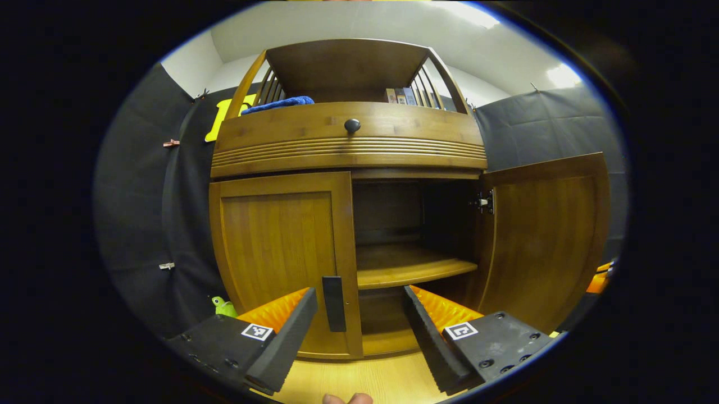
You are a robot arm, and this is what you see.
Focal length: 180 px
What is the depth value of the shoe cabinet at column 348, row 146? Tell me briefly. Roughly 290 mm from the viewpoint.
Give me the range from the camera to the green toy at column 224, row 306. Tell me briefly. Maybe 370 mm.
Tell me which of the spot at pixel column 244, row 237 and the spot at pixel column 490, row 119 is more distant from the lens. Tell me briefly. Probably the spot at pixel column 490, row 119.
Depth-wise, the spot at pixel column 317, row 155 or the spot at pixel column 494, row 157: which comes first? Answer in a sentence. The nearer one is the spot at pixel column 317, row 155.
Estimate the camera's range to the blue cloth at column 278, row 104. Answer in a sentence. The camera is 331 mm from the blue cloth at column 278, row 104.
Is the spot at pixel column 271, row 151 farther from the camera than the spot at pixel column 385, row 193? no
